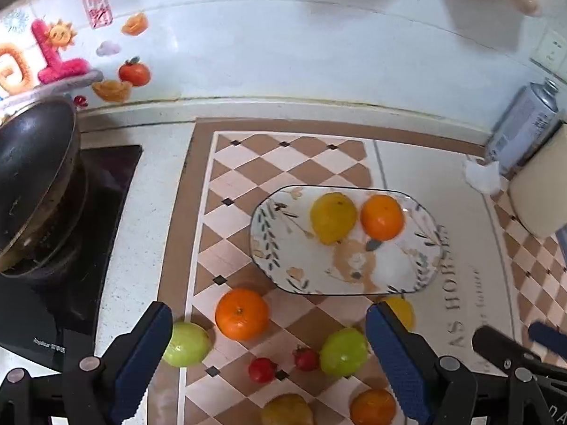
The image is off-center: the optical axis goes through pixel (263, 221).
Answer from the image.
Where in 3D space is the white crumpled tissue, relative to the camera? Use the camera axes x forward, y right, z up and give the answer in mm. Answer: 446, 427, 95
